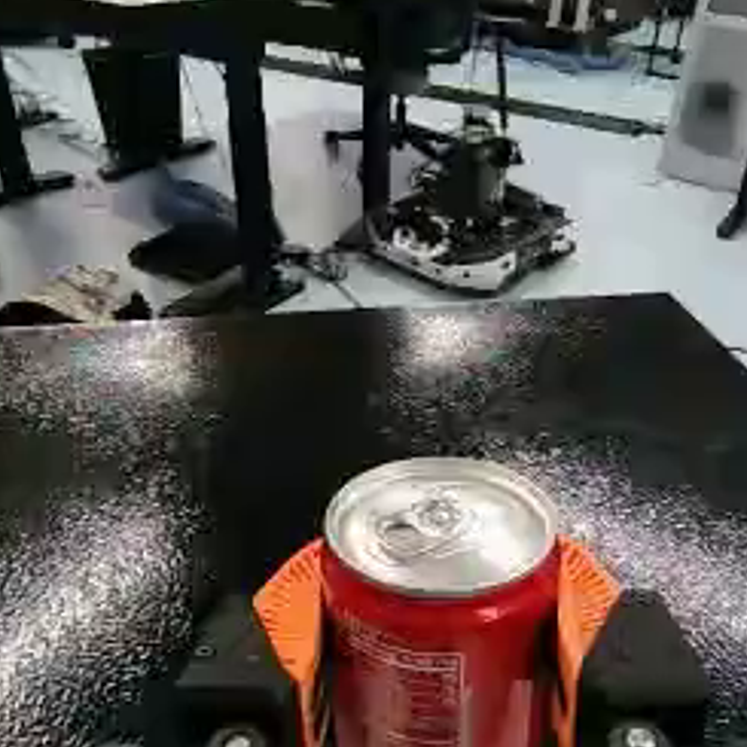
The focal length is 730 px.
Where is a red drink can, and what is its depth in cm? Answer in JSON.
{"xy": [437, 705], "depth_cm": 16.5}
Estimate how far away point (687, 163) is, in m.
3.29
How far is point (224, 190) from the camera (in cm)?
297.3
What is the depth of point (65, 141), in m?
3.27
